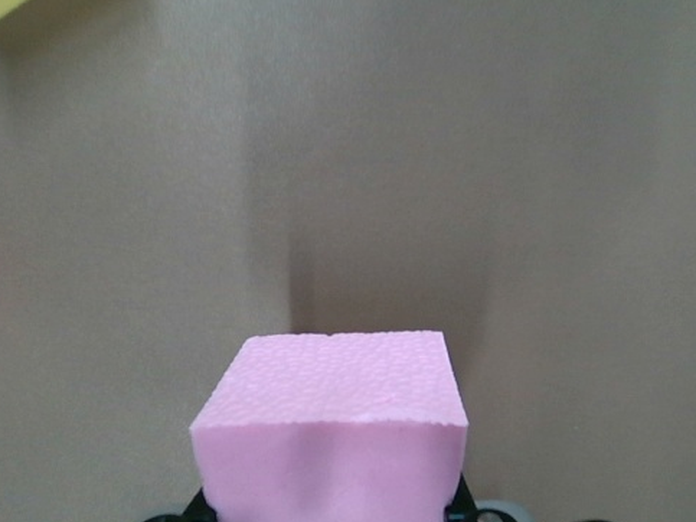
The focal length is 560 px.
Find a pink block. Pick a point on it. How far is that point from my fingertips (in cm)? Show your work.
Where the fingertips would meet: pixel (339, 470), depth ≈ 16.4 cm
Pink block: pixel (330, 437), depth ≈ 12.0 cm
Ahead = object depth − fingertip depth = 12.0 − 16.4 = -4.4 cm
Right of the fingertips ≈ 0.1 cm
Down from the fingertips ≈ -2.3 cm
Total distance = √(ahead² + right² + down²) = √((-4.4)² + 0.1² + (-2.3)²) = 5.0 cm
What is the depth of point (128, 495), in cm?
21.5
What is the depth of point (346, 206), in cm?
20.3
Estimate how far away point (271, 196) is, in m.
0.201
